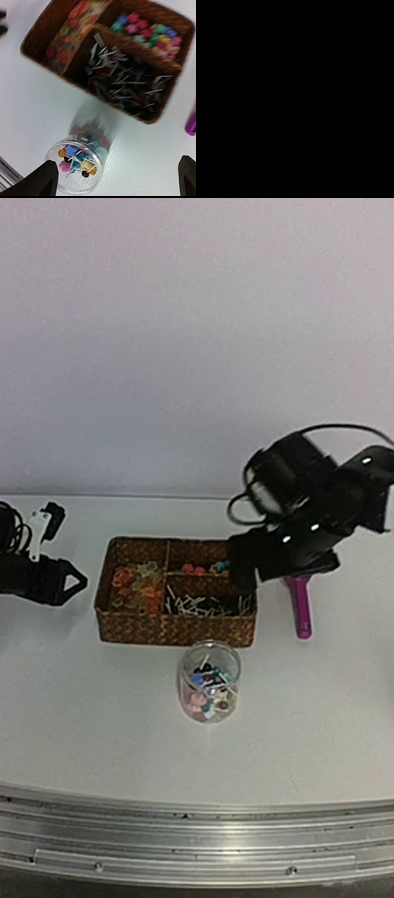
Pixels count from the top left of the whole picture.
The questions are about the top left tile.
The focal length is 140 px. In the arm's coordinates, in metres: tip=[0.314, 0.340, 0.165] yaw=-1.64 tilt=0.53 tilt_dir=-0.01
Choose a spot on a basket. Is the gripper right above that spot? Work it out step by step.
Basket: at (178, 73)
Spot straight below the gripper: (118, 132)
Gap right in the picture: about 0.089 m
Gap up in the picture: about 0.093 m
Picture right, in the arm's axes = (cos(yaw), sin(yaw)) = (cos(-1.64), sin(-1.64)) = (-0.069, -0.998)
Picture up, in the arm's axes = (-sin(yaw), cos(yaw)) = (0.998, -0.069)
Move = gap right * picture right + gap up * picture up = 0.089 * (-0.069, -0.998) + 0.093 * (0.998, -0.069) = (0.087, -0.095) m
Goal = tip + move = (0.314, 0.340) + (0.087, -0.095) = (0.401, 0.245) m
Distance to move = sqrt(0.087^2 + (-0.095)^2) = 0.129 m
Lined up (within 0.02 m)? 0.129 >= 0.02, so no
